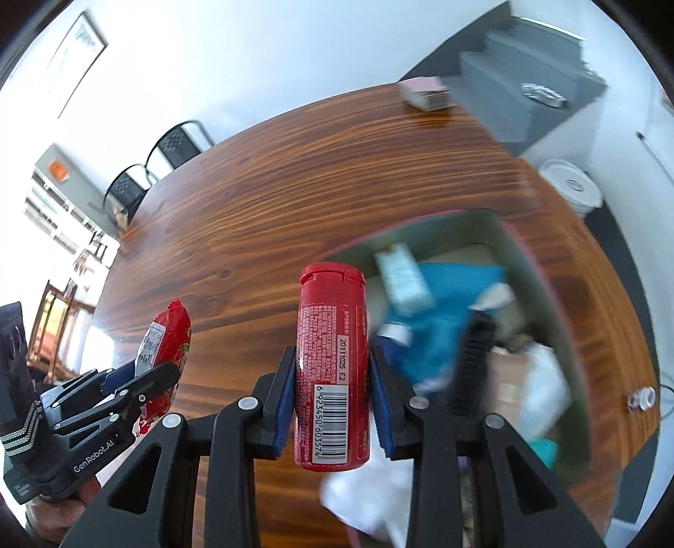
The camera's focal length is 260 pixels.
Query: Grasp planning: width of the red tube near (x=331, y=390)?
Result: Approximately 2.8 centimetres.
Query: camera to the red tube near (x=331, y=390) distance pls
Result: Approximately 9.0 centimetres.
